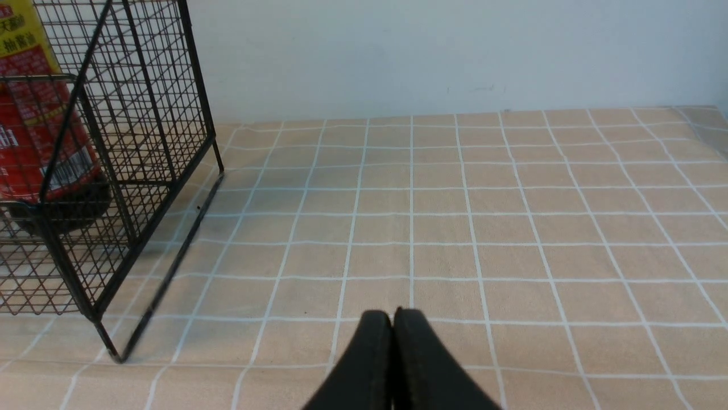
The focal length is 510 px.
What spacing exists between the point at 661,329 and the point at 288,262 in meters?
0.26

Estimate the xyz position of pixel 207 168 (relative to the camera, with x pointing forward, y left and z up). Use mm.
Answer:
(534, 173, 47)

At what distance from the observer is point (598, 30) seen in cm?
54.4

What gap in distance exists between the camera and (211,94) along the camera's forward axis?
1.955 feet

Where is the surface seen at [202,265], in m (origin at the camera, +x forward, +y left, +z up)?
(0.409, 0.137, -0.040)

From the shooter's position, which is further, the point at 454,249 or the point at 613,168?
the point at 613,168

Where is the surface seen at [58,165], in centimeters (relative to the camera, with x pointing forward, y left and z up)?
(33.7, 20.6, 3.2)

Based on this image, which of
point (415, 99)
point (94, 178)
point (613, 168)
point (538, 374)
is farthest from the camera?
point (415, 99)

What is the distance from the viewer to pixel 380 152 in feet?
1.78

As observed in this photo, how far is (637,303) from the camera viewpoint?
352 mm

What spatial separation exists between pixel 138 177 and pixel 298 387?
296 mm

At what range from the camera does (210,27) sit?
549 millimetres

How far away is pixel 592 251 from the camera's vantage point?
1.306 ft

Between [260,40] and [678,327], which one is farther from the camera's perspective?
[260,40]

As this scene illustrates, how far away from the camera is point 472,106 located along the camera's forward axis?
0.60m

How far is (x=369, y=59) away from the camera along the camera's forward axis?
56.7cm

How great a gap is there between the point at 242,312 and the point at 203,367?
49mm

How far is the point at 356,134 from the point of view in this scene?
579mm

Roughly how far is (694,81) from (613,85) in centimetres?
8.8

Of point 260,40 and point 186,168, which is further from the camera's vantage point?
point 260,40

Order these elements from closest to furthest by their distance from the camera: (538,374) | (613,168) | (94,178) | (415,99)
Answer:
(538,374), (94,178), (613,168), (415,99)

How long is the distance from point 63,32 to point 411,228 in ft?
1.33

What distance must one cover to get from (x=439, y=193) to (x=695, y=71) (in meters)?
0.34
